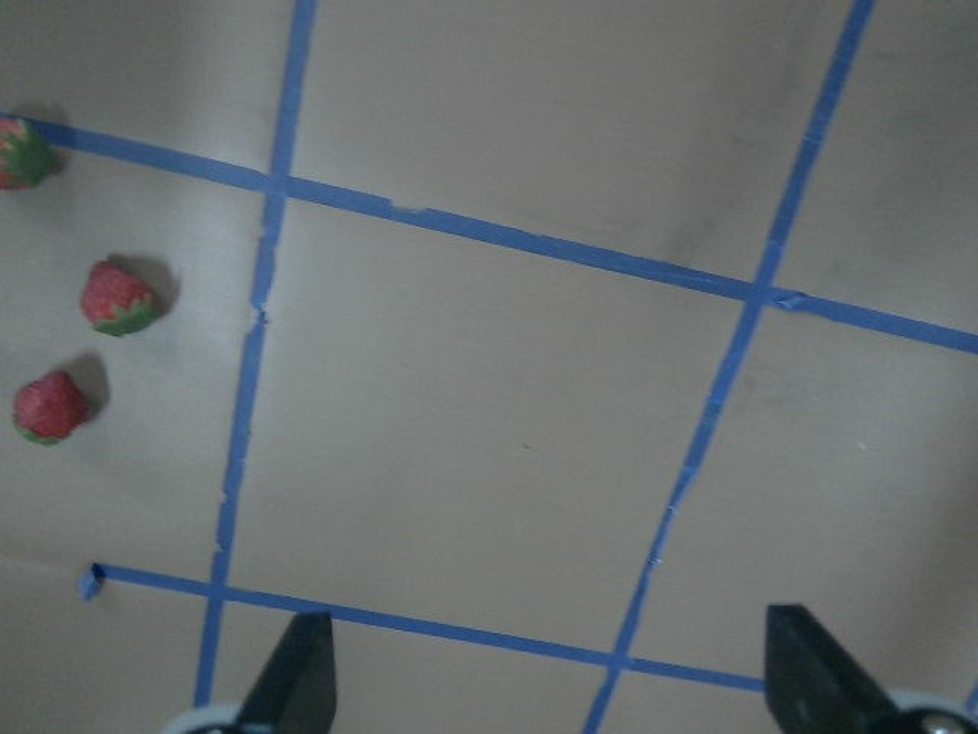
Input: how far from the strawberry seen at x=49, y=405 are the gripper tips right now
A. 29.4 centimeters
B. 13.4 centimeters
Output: A
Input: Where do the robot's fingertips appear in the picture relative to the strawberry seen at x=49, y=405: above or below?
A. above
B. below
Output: B
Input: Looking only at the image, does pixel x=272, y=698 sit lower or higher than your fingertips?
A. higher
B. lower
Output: B
